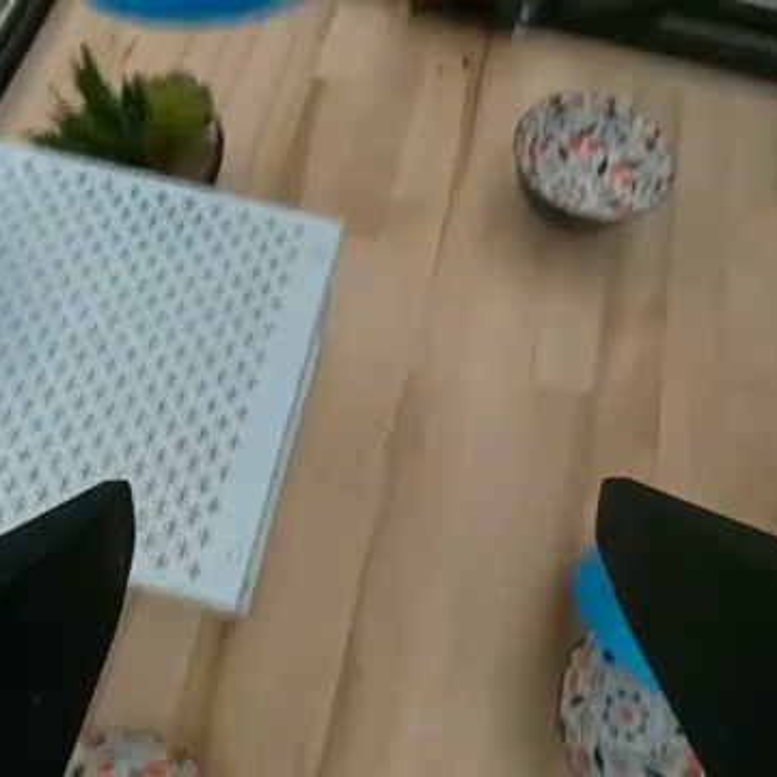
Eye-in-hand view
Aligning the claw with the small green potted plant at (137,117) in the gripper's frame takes 12.7 cm left and 7.1 cm up.
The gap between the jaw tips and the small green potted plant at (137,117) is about 42.7 cm.
